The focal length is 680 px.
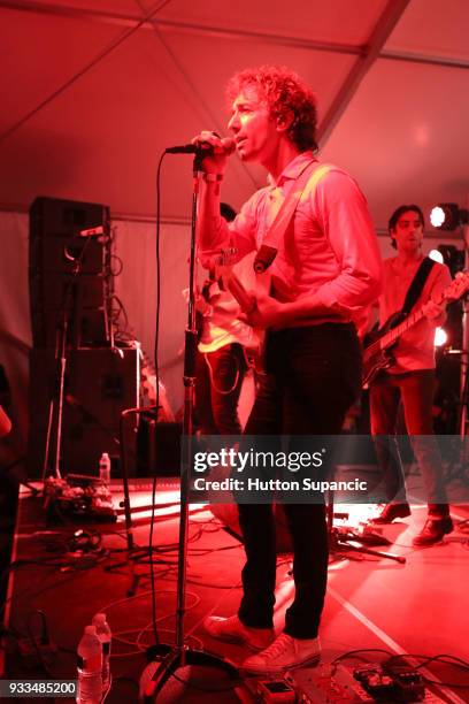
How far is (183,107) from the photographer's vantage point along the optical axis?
5477 mm

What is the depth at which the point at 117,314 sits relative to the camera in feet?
19.8

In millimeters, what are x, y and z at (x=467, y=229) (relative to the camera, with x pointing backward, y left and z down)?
(-6445, -2193, -1154)

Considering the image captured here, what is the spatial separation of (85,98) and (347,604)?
4333mm

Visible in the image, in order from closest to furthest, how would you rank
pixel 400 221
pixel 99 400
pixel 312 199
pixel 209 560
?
pixel 312 199, pixel 209 560, pixel 400 221, pixel 99 400

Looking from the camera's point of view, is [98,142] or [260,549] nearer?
[260,549]

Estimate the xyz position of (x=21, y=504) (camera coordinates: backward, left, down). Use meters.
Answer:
(-4.50, 1.40, 1.00)

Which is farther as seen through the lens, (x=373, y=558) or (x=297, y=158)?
(x=373, y=558)

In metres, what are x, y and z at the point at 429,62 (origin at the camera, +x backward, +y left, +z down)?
(-4.95, -1.41, -2.09)

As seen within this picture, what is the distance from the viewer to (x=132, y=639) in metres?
2.22

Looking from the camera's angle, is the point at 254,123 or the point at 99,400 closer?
the point at 254,123

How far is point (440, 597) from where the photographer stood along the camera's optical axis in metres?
2.72

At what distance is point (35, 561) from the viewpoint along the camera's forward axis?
3.09 m

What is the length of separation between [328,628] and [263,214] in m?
1.41

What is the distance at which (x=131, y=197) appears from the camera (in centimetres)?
666

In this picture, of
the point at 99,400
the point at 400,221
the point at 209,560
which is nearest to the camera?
the point at 209,560

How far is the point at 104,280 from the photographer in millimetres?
5781

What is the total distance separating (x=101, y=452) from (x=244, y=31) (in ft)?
11.0

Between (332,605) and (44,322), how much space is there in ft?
13.2

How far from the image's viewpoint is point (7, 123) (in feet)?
18.3

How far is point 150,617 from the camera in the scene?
2430mm

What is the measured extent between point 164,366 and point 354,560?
4022 millimetres

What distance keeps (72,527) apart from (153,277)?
3574mm
